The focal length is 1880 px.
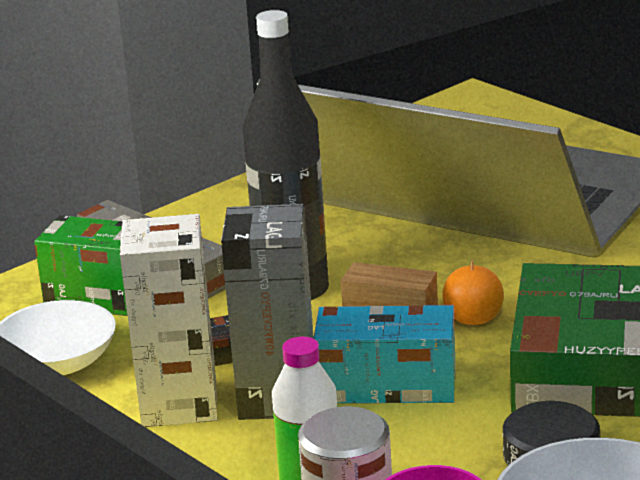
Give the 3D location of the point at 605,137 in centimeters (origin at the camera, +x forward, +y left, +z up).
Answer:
(226.1, -34.3, 12.3)

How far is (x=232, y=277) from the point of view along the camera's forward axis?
1680 millimetres

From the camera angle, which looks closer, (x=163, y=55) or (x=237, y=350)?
(x=237, y=350)

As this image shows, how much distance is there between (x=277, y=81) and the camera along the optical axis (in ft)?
6.08

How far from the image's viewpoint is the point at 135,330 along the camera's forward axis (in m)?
1.70

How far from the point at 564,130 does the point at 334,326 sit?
0.64 metres

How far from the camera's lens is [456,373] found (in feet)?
5.90

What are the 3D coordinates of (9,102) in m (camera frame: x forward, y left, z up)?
(3.040, 0.501, 0.222)

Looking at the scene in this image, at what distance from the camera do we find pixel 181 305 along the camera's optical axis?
169.1 cm

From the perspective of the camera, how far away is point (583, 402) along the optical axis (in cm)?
171.3

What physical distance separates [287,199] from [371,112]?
132 millimetres

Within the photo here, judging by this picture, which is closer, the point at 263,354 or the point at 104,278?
the point at 263,354

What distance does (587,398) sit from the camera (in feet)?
5.61

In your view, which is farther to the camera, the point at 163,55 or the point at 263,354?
the point at 163,55

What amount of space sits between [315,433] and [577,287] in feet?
1.28

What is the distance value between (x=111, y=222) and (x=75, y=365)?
203 millimetres

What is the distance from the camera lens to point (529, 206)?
1.96 metres
